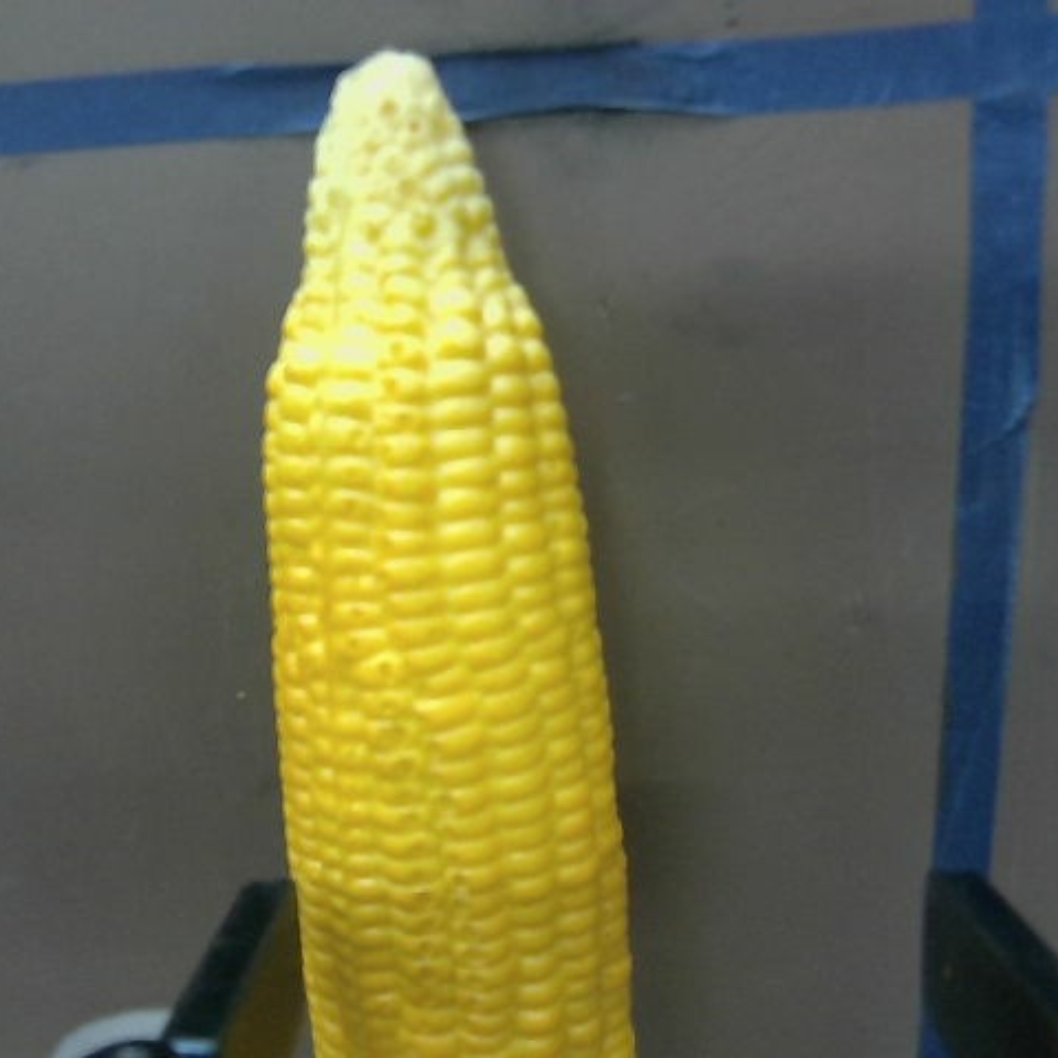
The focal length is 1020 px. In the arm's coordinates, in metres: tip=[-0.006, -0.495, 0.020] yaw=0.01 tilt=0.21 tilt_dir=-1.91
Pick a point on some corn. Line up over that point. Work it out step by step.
Corn: at (457, 860)
Spot straight below the gripper: (602, 898)
Offset right in the picture ≈ -0.020 m
Offset up in the picture ≈ 0.022 m
Picture right, in the arm's axes = (cos(yaw), sin(yaw)) = (cos(0.01), sin(0.01)) = (1.000, 0.010)
Picture up, in the arm's axes = (-sin(yaw), cos(yaw)) = (-0.010, 1.000)
Move = offset right · picture right + offset up · picture up = -0.020 · (1.000, 0.010) + 0.022 · (-0.010, 1.000) = (-0.020, 0.022) m
New position = tip + move = (-0.006, -0.495) + (-0.020, 0.022) = (-0.026, -0.473) m
Distance to move = √((-0.020)² + 0.022²) = 0.030 m
Lined up before the move (within 0.02 m)? 0.030 ≥ 0.02, so no
